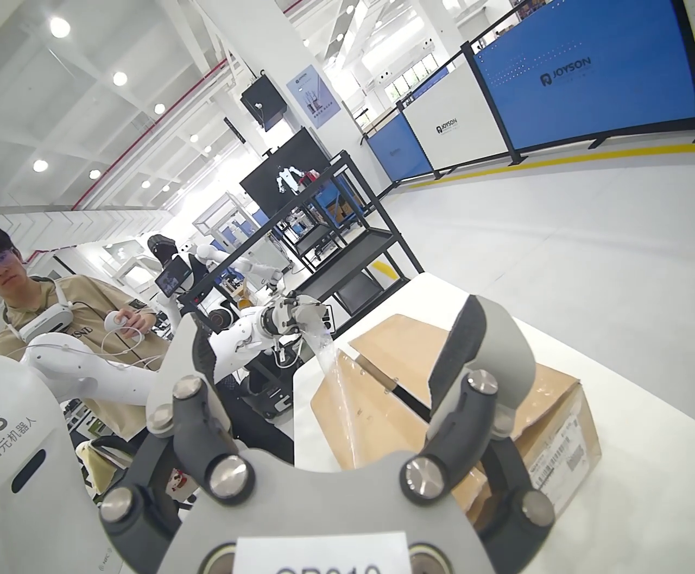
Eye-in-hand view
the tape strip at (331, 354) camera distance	42.3 cm
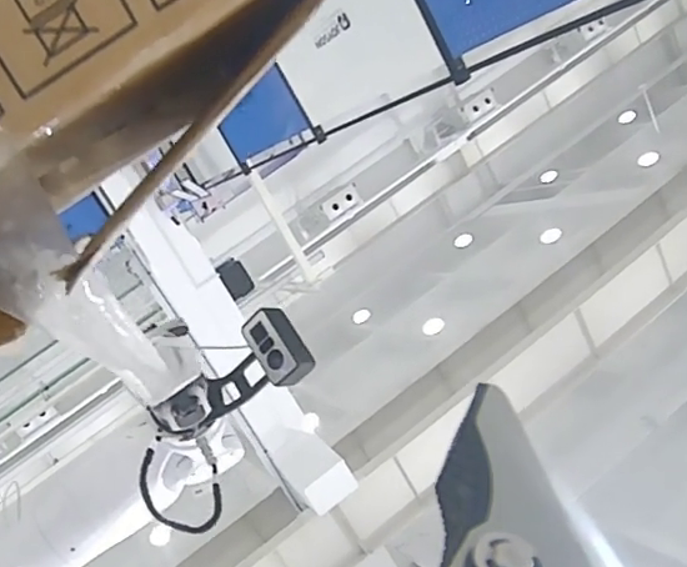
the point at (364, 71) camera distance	361.6 cm
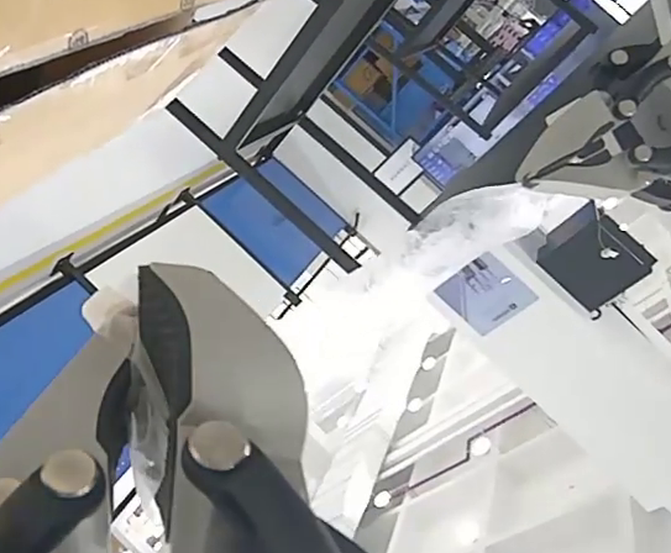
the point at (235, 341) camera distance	10.2 cm
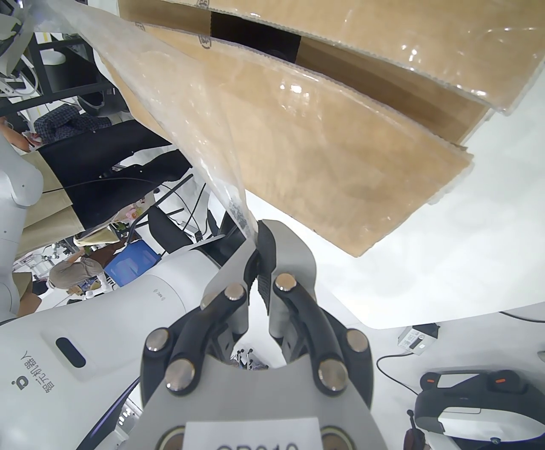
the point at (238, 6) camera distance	9.5 cm
